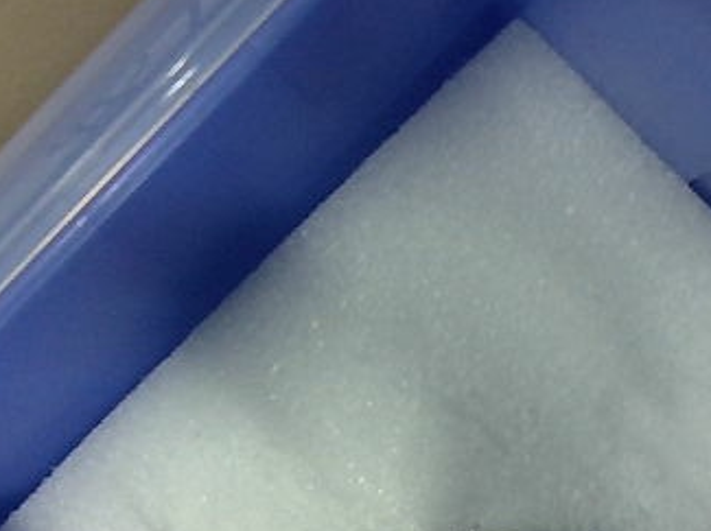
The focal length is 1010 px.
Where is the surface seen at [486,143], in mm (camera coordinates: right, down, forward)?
(28, -26, 216)

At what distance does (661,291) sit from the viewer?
21.0 centimetres

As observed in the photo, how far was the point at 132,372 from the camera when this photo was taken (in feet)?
0.735

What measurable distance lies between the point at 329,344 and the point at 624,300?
0.064m

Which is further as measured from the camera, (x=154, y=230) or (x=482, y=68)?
(x=482, y=68)

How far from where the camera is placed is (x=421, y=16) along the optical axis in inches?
7.90

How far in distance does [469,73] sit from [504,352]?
2.37 inches

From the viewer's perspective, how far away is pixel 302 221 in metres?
0.223

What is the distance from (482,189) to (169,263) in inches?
2.62

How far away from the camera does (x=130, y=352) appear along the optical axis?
21.8 centimetres

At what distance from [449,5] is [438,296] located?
6.0 cm

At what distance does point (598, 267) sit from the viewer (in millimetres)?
212

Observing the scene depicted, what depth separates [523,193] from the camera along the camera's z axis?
21.5 cm

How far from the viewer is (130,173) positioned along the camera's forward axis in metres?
0.186

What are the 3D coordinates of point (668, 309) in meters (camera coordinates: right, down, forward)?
(0.066, 0.009, 0.209)

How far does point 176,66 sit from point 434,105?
0.188 ft

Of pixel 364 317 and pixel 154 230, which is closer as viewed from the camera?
pixel 154 230

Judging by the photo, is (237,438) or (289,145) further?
(237,438)

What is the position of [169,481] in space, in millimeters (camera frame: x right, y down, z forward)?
(-41, 48, 227)

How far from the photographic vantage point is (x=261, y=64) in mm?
184

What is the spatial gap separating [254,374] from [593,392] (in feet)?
0.242
